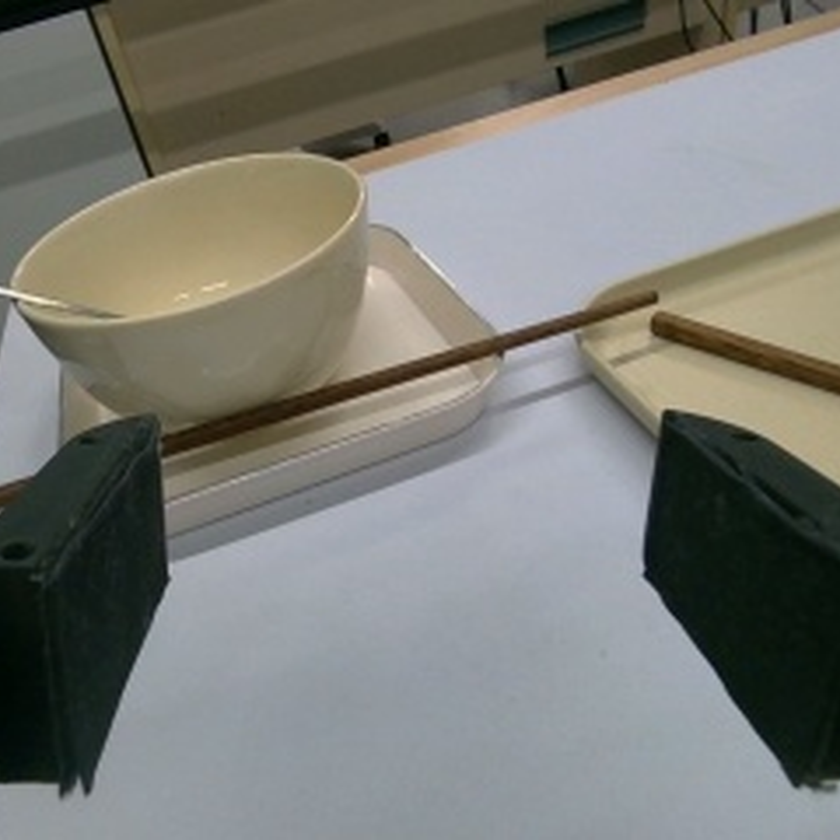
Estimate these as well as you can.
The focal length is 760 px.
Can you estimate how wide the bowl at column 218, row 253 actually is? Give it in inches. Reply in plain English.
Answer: Roughly 4.0 inches.
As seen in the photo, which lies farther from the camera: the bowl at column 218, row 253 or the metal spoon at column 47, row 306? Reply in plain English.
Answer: It's the bowl.
